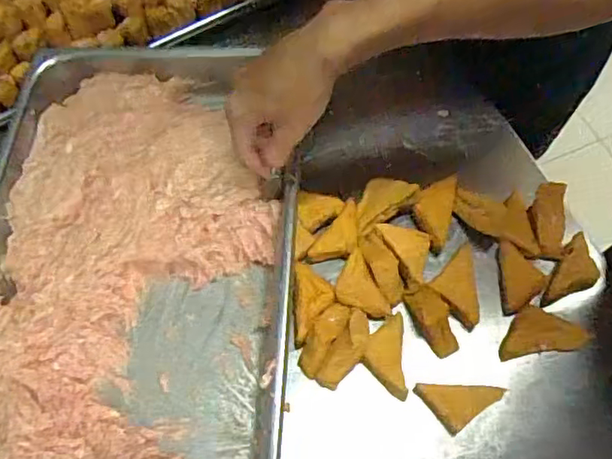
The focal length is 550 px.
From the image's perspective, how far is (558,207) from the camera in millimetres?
568

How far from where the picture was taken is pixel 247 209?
1.891 ft

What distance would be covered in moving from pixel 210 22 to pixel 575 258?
539 millimetres

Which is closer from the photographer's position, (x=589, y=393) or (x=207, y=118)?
(x=589, y=393)

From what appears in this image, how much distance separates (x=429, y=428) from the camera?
1.764 ft

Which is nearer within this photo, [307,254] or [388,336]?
[388,336]

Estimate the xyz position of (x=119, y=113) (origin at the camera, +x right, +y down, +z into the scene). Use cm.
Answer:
(-21.9, -13.7, 65.2)

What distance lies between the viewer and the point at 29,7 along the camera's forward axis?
0.732 m

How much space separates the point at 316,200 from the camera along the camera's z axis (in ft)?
1.974

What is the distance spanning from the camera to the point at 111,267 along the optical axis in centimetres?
57.0

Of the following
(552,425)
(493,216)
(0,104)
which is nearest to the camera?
(552,425)

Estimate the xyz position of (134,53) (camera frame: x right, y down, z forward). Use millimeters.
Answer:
(-210, -215, 677)

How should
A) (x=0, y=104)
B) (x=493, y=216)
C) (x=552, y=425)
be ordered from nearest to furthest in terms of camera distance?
(x=552, y=425), (x=493, y=216), (x=0, y=104)

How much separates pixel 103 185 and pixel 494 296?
438 millimetres

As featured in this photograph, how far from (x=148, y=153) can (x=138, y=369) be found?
0.773 ft

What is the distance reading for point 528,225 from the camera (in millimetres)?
578

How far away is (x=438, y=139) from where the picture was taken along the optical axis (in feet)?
2.212

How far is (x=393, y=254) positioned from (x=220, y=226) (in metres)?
0.182

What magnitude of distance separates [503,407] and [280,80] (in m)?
0.375

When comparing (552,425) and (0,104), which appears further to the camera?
(0,104)

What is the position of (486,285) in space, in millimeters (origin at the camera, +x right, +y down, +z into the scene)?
(189, 59, 581)

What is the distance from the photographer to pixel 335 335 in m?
0.534

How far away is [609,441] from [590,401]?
3.7 cm
